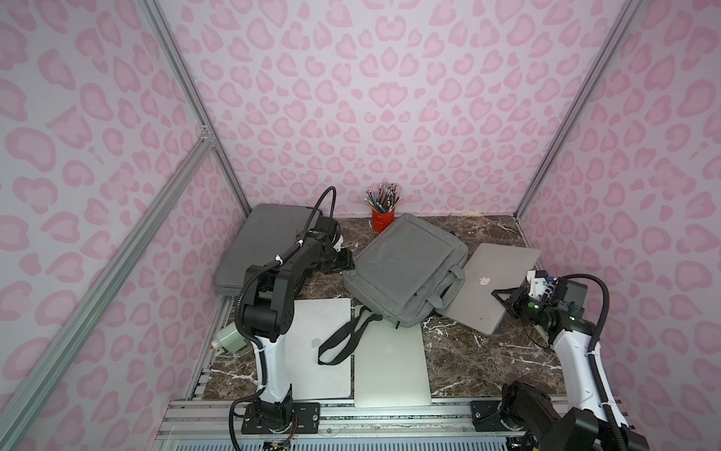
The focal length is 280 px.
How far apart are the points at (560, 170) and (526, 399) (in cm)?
79.8
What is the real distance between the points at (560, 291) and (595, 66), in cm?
66.9
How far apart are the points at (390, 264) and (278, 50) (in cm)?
73.3
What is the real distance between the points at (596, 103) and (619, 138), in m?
0.146
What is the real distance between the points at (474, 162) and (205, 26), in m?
0.938
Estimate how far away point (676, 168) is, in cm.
63.8
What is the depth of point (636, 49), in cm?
72.2
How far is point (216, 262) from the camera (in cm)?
102.6
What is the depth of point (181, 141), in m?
0.840
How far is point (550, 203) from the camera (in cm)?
107.5
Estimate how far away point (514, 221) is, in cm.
123.2
